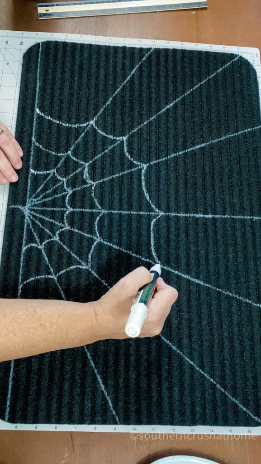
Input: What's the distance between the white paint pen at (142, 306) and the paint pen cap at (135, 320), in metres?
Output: 0.024
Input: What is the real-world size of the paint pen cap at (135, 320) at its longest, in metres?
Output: 0.044
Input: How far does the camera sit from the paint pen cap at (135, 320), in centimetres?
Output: 66.1
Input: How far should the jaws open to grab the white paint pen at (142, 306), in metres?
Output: 0.018
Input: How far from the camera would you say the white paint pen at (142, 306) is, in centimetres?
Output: 67.9
